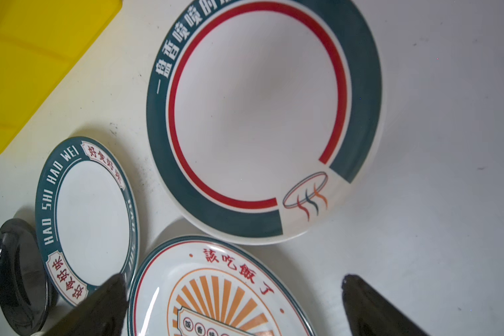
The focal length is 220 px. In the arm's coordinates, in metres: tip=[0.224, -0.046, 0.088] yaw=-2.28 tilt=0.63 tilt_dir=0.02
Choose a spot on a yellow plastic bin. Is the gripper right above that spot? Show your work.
Yellow plastic bin: pixel (34, 10)
Going straight down, the gripper lands at: (271, 235)
Error right in the image ≈ -0.200 m
Error up in the image ≈ 0.171 m
Image right, in the arm's axes = (cos(yaw), sin(yaw)) = (cos(-2.28), sin(-2.28)) = (-0.651, -0.759)
Image up, in the arm's axes = (-sin(yaw), cos(yaw)) = (0.759, -0.651)
Move = error right · image right + error up · image up = -0.200 · (-0.651, -0.759) + 0.171 · (0.759, -0.651) = (0.260, 0.040) m
Target = tip + move = (0.224, -0.046) + (0.260, 0.040) = (0.484, -0.006) m
Distance to move = √(0.260² + 0.040²) = 0.263 m
Lined up (within 0.02 m)? 0.263 ≥ 0.02, so no
